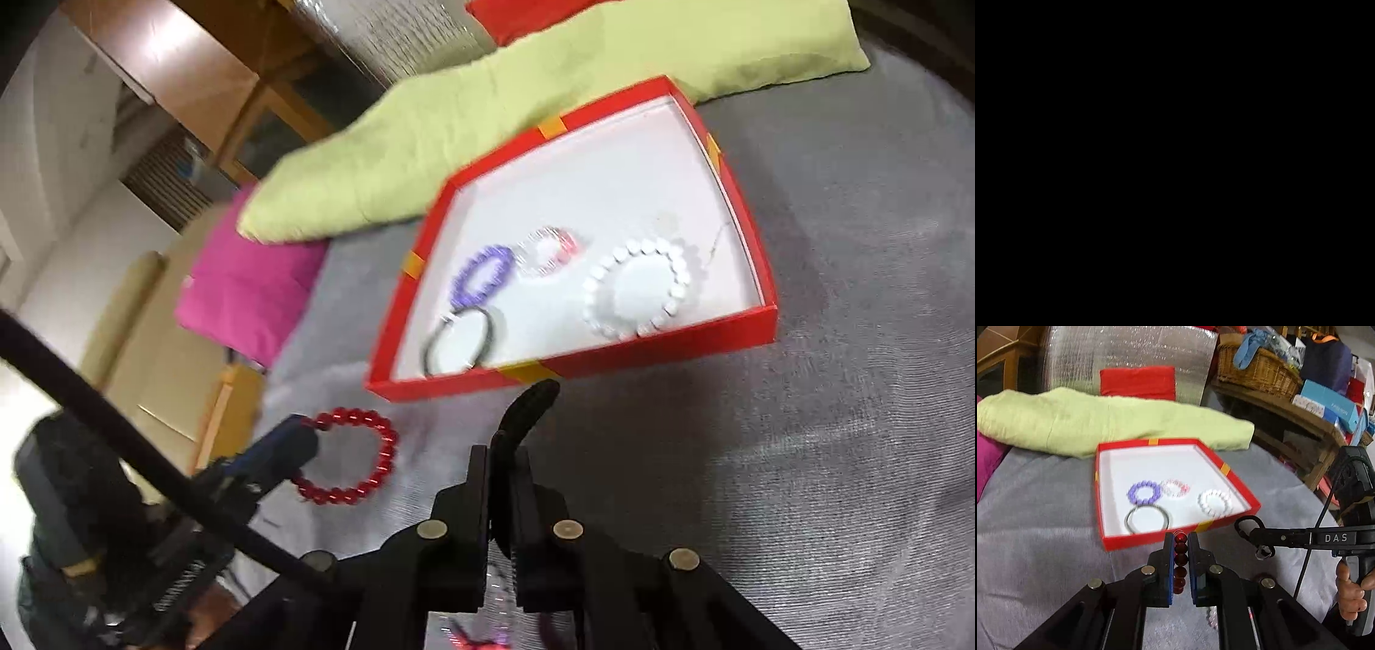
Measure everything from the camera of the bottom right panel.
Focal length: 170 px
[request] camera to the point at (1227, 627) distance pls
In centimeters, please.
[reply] Approximately 4.2 centimeters.
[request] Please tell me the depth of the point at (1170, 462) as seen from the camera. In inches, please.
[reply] Approximately 15.2 inches.
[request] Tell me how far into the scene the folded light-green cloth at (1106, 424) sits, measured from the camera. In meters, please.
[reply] Approximately 0.372 meters.
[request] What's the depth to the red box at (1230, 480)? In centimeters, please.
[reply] Approximately 35.7 centimeters.
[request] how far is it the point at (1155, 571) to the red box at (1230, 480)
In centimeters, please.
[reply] Approximately 31.4 centimeters.
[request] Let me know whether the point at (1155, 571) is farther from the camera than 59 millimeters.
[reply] Yes.
